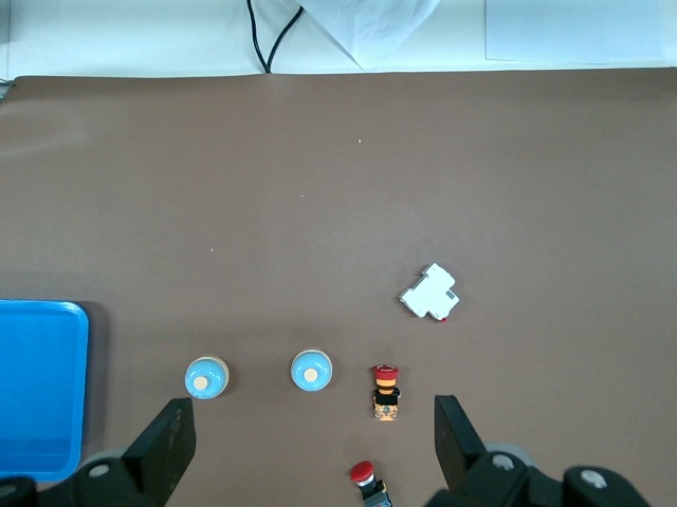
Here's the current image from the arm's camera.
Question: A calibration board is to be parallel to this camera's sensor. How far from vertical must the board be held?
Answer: About 87°.

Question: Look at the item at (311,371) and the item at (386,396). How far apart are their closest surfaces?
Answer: About 6.5 cm.

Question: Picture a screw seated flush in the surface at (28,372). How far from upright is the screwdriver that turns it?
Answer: About 0°.

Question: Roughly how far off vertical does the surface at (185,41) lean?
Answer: About 90°.

